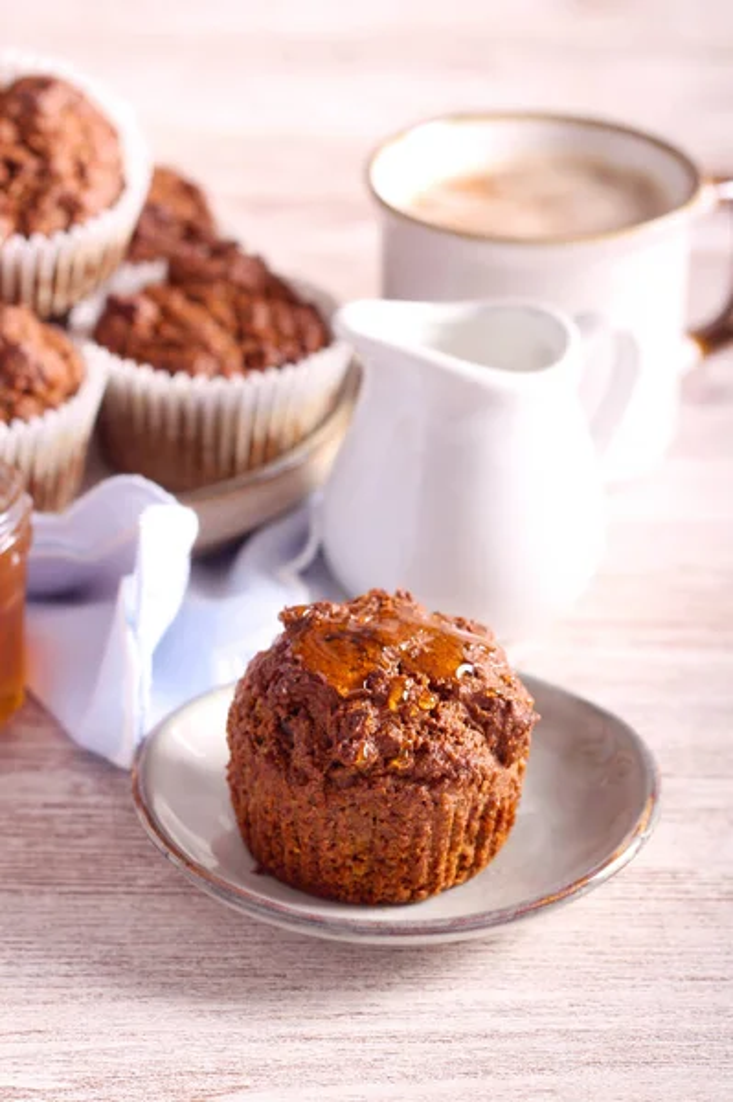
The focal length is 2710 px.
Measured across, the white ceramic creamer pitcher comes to 3 inches.
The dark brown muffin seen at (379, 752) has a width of 3 inches.
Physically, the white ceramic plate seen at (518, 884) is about 5 inches in length.
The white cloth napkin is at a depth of 27 inches.
